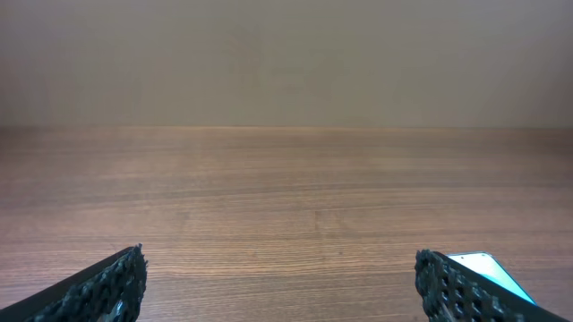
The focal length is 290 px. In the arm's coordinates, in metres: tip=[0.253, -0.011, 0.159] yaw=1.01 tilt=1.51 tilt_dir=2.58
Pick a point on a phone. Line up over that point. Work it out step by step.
Phone: at (478, 260)
Where the gripper would land: below the image
Offset right in the image ≈ 0.216 m
Offset up in the image ≈ 0.153 m
Image right, in the arm's axes = (cos(yaw), sin(yaw)) = (cos(1.01), sin(1.01)) = (0.532, 0.847)
Image up, in the arm's axes = (-sin(yaw), cos(yaw)) = (-0.847, 0.532)
Move = offset right * image right + offset up * image up = 0.216 * (0.532, 0.847) + 0.153 * (-0.847, 0.532) = (-0.015, 0.264) m
New position = tip + move = (0.253, -0.011) + (-0.015, 0.264) = (0.238, 0.253) m
Length of the move = sqrt((-0.015)^2 + 0.264^2) = 0.264 m
Lined up to begin with (within 0.02 m)? 0.264 >= 0.02, so no
